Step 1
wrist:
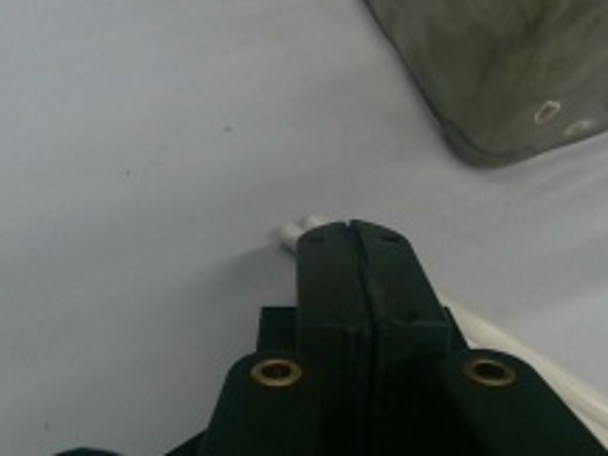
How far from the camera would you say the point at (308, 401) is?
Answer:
0.065m
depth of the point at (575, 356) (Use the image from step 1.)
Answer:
0.112m
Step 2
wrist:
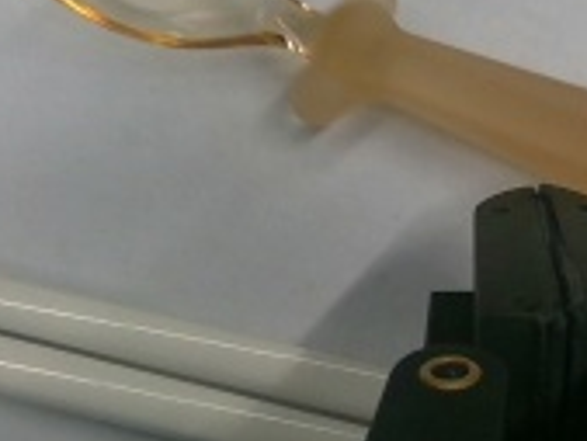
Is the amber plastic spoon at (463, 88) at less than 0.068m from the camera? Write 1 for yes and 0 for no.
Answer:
0
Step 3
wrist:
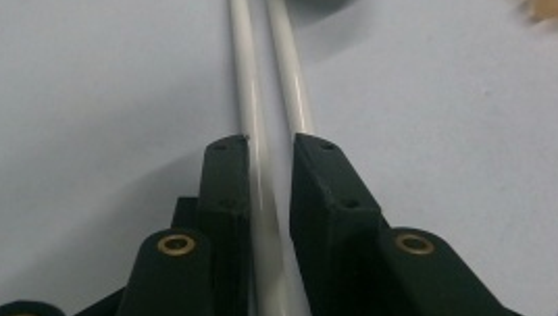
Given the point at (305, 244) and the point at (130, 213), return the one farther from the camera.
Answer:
The point at (130, 213)
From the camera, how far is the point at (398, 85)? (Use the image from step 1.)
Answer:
0.139m
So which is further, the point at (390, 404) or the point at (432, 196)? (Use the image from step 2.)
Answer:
The point at (432, 196)
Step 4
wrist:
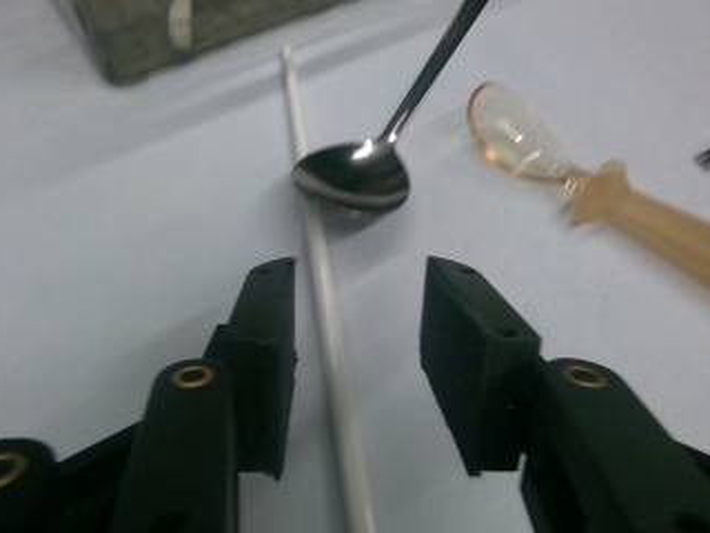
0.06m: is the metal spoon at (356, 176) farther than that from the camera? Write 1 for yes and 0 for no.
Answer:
1
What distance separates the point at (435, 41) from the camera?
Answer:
0.210m
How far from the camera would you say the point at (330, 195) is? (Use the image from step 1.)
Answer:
0.127m
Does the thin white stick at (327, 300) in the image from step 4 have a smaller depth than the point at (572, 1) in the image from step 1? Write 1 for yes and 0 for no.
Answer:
0
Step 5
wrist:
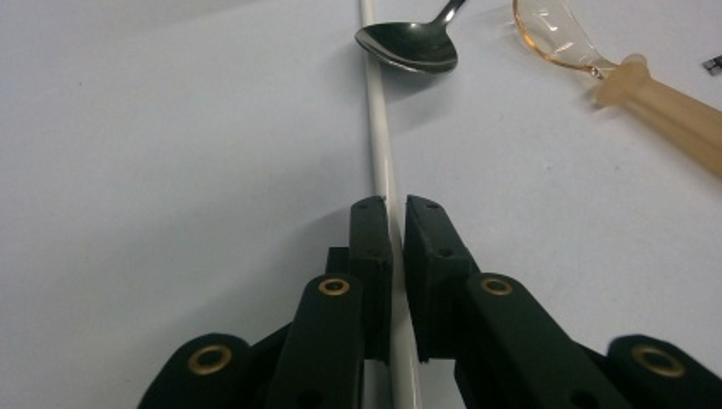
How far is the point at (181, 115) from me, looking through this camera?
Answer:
0.128m
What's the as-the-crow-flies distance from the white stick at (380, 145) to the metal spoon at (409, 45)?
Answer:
0.037m
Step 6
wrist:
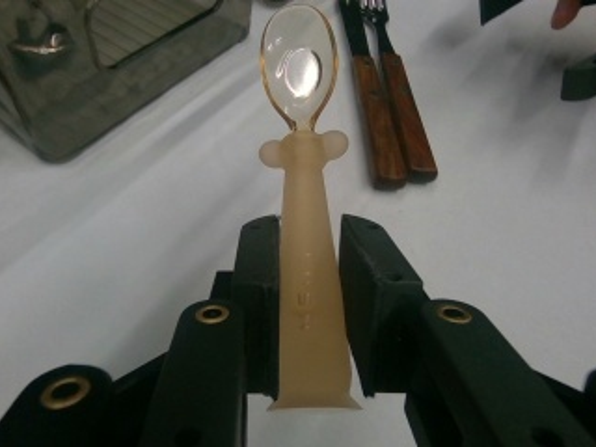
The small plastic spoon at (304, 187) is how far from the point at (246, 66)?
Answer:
0.157m
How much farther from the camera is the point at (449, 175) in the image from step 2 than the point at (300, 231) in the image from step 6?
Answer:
0.025m
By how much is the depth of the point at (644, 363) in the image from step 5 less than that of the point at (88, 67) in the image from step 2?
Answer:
0.074m
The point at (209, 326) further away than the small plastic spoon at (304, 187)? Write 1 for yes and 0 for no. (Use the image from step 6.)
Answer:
0
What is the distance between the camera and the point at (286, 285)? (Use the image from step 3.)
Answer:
0.097m
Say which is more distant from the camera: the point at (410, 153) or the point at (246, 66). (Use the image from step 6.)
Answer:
The point at (246, 66)
